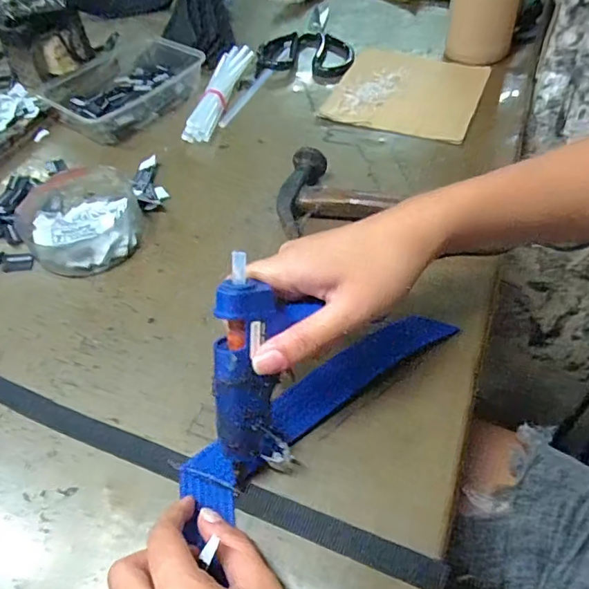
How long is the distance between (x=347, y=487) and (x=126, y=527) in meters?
0.132

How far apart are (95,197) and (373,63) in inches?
14.47

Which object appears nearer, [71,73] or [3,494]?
[3,494]

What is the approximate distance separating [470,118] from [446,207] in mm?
296

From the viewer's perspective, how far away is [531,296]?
718mm

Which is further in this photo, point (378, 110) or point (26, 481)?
point (378, 110)

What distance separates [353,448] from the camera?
1.057 ft

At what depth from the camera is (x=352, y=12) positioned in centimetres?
74.1

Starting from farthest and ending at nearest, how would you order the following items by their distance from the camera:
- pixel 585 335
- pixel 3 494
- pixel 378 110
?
pixel 585 335, pixel 378 110, pixel 3 494

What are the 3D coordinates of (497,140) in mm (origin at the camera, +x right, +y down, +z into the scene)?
(207, -157, 522)

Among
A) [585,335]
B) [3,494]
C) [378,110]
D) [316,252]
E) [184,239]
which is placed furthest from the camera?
[585,335]

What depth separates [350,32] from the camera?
69.7 cm

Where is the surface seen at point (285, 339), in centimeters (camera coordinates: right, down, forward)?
(-0.5, 2.3, 26.8)

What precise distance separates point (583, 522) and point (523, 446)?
0.266ft

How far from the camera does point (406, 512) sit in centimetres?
29.6

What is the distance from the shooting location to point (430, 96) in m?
0.577

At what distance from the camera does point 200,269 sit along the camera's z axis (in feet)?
1.413

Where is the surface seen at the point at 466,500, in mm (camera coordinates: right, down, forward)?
(151, 180, 450)

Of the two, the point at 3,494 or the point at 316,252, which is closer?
the point at 316,252

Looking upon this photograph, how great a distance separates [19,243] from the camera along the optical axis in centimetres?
46.0

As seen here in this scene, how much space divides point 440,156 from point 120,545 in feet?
1.395

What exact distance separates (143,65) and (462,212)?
51.7 centimetres

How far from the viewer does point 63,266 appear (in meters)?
0.432
